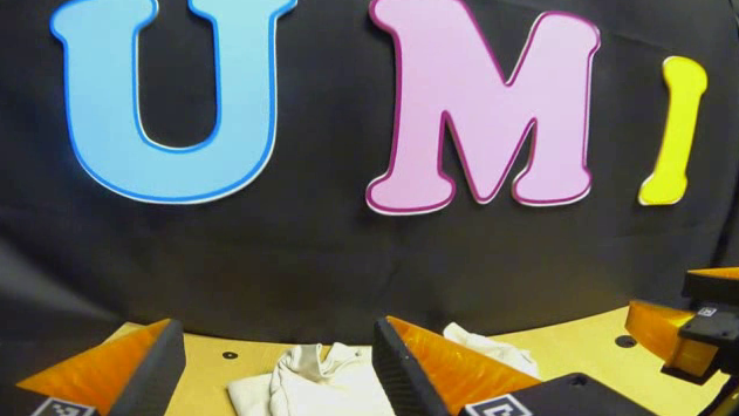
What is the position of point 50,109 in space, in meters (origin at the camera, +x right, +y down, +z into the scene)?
(-0.436, -0.146, 0.363)

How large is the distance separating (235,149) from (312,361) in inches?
14.13

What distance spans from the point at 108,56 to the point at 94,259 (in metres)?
0.362

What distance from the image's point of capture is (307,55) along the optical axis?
1.317ft

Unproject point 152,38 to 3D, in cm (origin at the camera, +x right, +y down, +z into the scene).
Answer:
(-26.0, -23.8, 36.0)

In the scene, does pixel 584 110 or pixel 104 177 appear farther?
pixel 584 110

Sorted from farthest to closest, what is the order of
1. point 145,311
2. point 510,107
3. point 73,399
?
point 145,311 → point 510,107 → point 73,399

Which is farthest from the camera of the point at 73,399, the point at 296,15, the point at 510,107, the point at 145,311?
the point at 145,311

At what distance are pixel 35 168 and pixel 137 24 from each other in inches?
11.72

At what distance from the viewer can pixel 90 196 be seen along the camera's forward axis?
0.423 m

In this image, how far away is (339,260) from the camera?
0.518 meters

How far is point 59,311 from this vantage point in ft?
1.639

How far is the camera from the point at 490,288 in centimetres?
57.5

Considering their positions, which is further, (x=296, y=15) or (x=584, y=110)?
(x=584, y=110)

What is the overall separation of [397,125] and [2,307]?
0.777 meters

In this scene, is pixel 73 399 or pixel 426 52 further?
pixel 426 52

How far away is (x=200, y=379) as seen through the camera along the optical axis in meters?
0.486

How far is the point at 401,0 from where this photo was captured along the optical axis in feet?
1.283

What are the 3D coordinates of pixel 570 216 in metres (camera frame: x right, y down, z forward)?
(0.321, 0.025, 0.533)

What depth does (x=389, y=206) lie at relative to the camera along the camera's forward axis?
0.481 meters

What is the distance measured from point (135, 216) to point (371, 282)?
0.358 metres

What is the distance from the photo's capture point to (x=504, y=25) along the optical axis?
0.419m

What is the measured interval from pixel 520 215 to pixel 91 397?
21.12 inches
